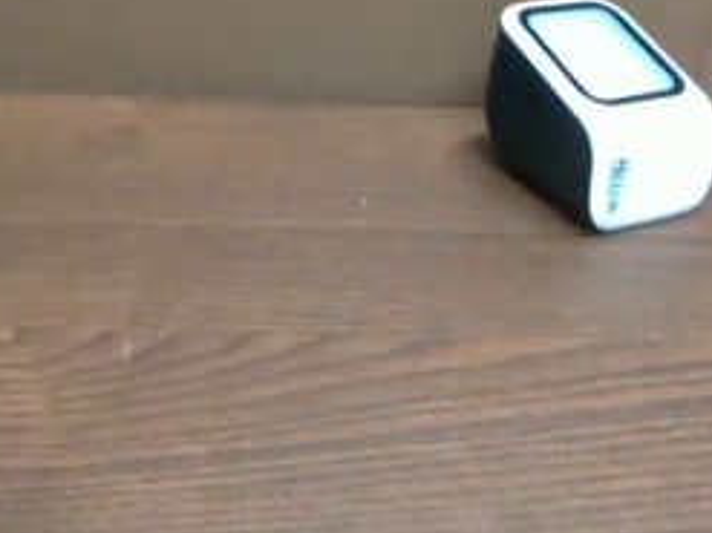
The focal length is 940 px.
> What's the distance from my viewpoint to the spot at pixel 381,419 (mm)? A rough figure will do. Don't use digits.
three hundred sixty-two millimetres
> What's the distance from my viewpoint to the spot at pixel 664,27 (mm)? A rough figure will do. Don't use digits.
six hundred twenty-five millimetres
> What's the distance from my viewpoint to the spot at pixel 399,260 (mm)? A rough figure will do. Don't use digits.
four hundred sixty millimetres
